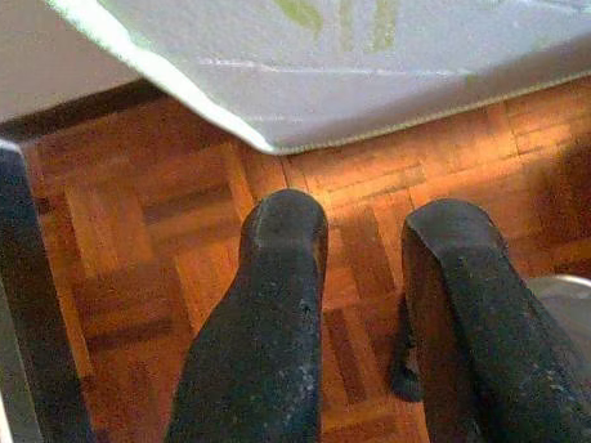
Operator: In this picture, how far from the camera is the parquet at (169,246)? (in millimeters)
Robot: Approximately 701 mm
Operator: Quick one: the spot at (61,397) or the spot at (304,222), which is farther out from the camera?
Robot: The spot at (61,397)
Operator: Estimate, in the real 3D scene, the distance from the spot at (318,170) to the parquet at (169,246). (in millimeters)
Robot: Approximately 221 mm
